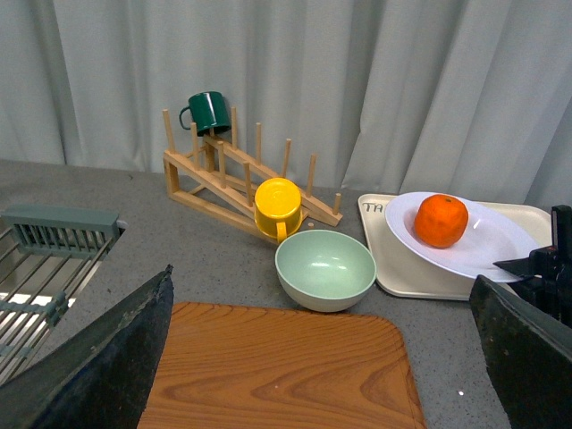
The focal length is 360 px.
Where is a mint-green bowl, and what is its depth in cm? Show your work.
Position in the image: (326, 268)
Edges: (277, 270), (375, 270)
Apparent size = 375 − 277 = 98 px
True size ≈ 13.2 cm
Distance = focal length × true size / apparent size = 360 × 13.2 / 98 = 48.5 cm
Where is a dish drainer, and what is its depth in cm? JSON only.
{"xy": [54, 248], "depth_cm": 64.4}
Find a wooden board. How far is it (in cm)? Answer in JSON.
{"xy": [241, 366], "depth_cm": 39.4}
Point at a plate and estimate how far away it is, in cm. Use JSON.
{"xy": [493, 239], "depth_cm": 60.1}
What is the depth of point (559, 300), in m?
0.38
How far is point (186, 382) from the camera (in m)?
0.37
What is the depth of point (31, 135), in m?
0.75
